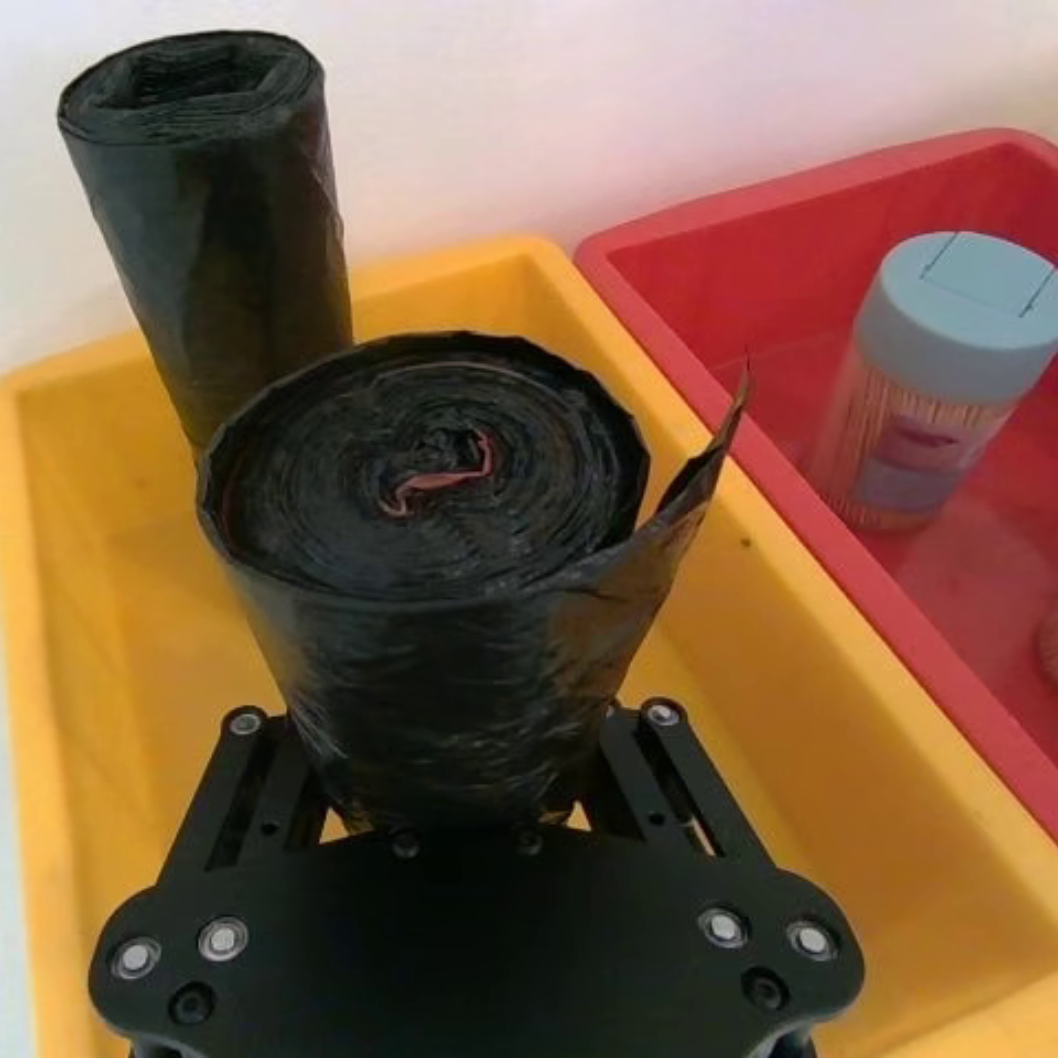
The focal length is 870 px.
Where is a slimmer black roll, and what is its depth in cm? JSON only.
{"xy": [195, 133], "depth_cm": 14.5}
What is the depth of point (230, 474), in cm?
10.8
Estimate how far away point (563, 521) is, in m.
0.10
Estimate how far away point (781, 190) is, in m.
0.29
